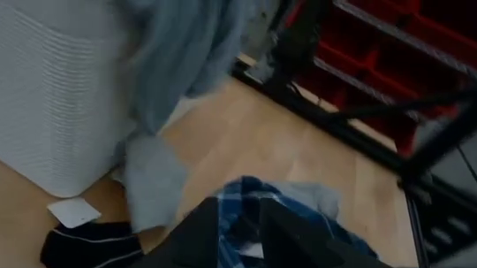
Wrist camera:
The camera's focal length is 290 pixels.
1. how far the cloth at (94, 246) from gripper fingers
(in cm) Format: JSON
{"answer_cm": 21.6}
